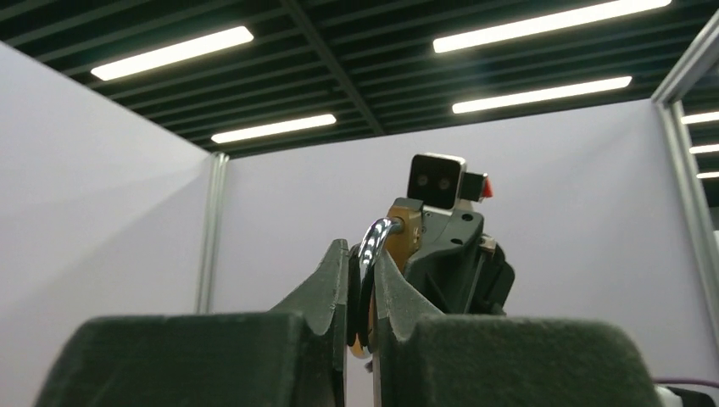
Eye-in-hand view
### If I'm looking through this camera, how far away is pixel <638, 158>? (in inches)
29.8

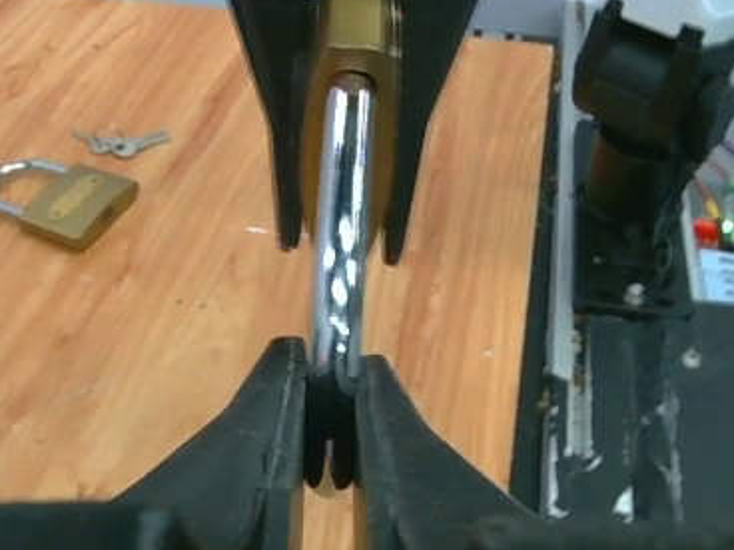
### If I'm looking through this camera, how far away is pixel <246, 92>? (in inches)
27.0

